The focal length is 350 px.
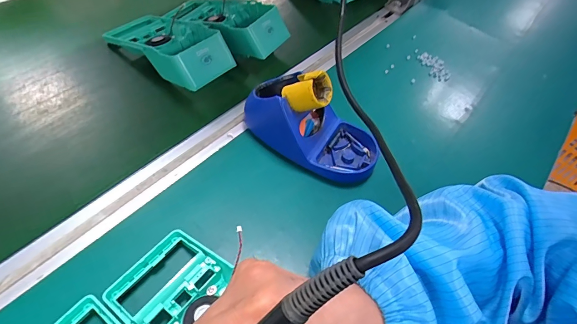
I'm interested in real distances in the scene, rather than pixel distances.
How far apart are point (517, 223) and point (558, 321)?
6.6cm

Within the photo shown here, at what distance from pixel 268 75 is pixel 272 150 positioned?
0.15 m

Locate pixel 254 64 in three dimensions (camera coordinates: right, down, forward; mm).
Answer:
(-48, -138, 495)

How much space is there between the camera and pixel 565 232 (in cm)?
24.5

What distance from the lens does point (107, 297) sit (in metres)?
0.28

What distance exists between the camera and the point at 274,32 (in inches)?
19.01

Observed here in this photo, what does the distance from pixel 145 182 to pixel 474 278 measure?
0.30m

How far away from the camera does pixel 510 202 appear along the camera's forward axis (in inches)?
10.37

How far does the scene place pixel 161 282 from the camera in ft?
0.99

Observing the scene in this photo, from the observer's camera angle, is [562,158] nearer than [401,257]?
No

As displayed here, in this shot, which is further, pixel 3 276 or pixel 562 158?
pixel 562 158

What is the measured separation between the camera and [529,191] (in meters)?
0.28

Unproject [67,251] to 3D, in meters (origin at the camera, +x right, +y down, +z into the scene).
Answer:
(-0.194, 0.079, 0.308)

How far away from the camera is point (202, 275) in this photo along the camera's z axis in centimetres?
28.7

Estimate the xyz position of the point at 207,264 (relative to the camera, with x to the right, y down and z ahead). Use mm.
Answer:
(-68, 86, 295)

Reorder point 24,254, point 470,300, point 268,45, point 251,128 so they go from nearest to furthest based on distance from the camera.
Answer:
point 470,300 → point 24,254 → point 251,128 → point 268,45

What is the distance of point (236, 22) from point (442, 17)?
0.36m

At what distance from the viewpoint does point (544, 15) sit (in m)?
0.94

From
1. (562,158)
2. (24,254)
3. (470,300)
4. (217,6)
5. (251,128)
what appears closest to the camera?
(470,300)

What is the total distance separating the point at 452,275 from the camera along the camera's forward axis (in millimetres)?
214

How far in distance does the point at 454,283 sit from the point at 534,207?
10.6 cm

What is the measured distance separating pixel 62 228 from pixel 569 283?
1.317 feet

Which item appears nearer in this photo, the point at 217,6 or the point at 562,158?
the point at 217,6
